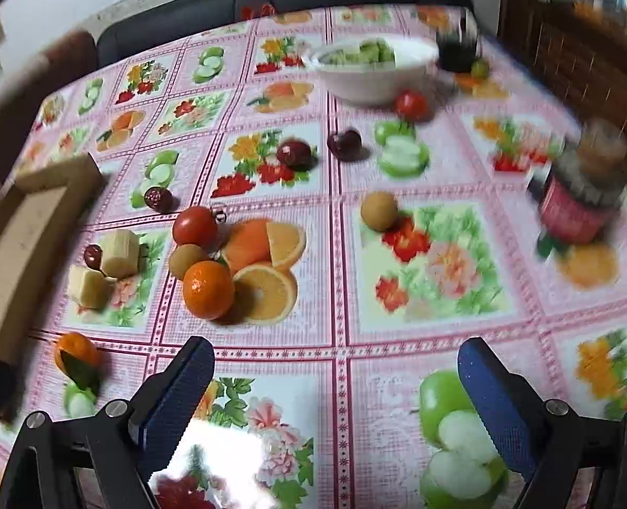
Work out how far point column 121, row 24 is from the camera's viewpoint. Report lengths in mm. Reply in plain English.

The distance between the lens and point column 121, row 24 is 1168 millimeters.

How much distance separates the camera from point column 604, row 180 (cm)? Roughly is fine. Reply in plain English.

The camera is separated from point column 604, row 180 by 15 centimeters.

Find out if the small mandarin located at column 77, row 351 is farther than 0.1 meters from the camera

yes

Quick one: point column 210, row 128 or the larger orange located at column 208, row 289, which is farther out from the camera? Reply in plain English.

Comparing point column 210, row 128 and the larger orange located at column 208, row 289, the more distant object is point column 210, row 128.

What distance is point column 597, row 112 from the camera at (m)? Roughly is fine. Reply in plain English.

From where the picture was taken, point column 597, row 112 is about 0.61 meters away.

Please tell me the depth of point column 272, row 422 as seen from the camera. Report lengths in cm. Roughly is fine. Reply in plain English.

The distance between the lens and point column 272, row 422 is 16 centimeters.

